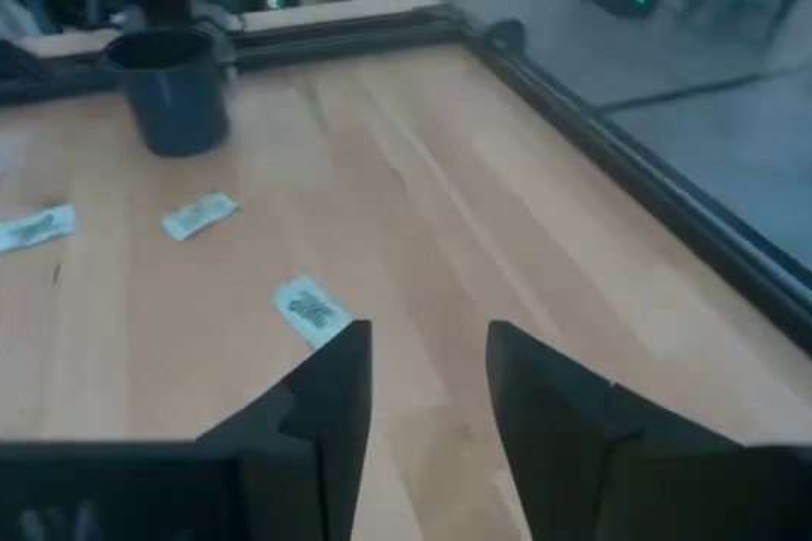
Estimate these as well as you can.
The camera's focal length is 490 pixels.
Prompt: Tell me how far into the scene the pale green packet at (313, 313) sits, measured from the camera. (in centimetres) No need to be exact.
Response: It's roughly 35 cm from the lens.

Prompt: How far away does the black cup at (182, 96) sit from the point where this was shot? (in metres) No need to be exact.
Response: The black cup at (182, 96) sits about 0.43 m away.

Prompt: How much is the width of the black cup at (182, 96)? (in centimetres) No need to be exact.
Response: I'd estimate 8 cm.

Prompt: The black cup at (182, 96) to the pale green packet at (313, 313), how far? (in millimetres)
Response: Approximately 240 mm.

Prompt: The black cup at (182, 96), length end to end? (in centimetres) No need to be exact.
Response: About 12 cm.

